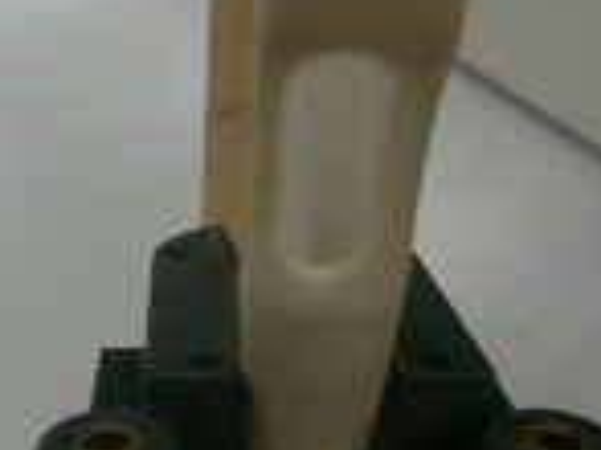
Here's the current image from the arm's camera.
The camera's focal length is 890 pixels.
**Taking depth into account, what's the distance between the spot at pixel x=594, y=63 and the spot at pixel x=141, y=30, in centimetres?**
Around 14.0 centimeters.

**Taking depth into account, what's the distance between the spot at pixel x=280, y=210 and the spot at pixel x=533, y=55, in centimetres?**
Around 23.1 centimeters.

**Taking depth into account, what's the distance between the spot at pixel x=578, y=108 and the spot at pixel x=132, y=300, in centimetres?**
Around 14.8 centimeters.

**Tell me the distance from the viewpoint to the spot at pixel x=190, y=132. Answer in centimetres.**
Around 26.4 centimeters.

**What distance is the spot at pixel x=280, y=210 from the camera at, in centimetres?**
Around 6.6 centimeters.

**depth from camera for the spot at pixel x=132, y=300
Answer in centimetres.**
Around 21.9 centimeters.

